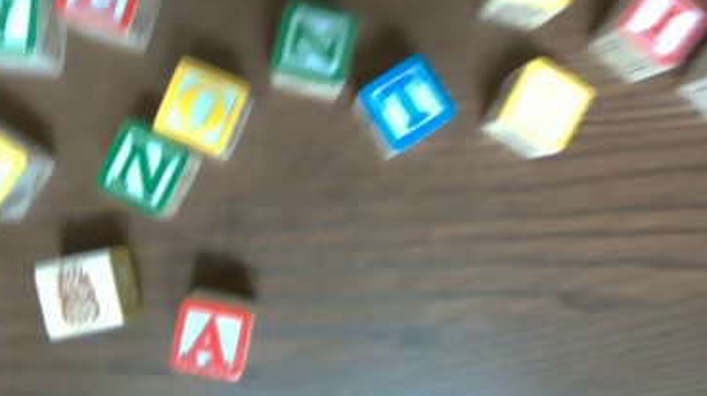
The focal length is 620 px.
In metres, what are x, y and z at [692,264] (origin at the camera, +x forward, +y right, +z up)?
(0.300, 0.164, -0.033)

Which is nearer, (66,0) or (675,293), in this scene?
(66,0)

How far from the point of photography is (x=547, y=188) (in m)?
0.294

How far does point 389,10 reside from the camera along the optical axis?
0.289m

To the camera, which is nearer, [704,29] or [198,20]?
[198,20]

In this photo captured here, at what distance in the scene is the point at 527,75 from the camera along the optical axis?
0.861ft

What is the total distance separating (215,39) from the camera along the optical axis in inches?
11.10

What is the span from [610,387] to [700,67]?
0.509 ft

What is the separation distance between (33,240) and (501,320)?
0.708 ft

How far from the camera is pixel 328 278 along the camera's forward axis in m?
0.284

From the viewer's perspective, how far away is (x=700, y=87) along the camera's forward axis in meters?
0.287

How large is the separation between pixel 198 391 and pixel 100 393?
44mm

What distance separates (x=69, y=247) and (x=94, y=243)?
1.1 cm

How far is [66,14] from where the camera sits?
0.252 metres

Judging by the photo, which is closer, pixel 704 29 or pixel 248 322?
pixel 248 322

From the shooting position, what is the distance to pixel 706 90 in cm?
28.6

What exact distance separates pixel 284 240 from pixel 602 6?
0.185 metres

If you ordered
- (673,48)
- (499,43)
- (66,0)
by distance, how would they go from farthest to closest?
1. (499,43)
2. (673,48)
3. (66,0)

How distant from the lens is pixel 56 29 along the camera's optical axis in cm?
26.3

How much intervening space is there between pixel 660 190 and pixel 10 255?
0.301 meters

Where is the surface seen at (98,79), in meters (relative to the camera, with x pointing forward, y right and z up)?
(0.277, -0.113, 0.053)

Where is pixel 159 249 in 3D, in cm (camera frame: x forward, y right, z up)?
(27.8, -8.7, -2.3)

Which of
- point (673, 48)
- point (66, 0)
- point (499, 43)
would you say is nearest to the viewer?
point (66, 0)
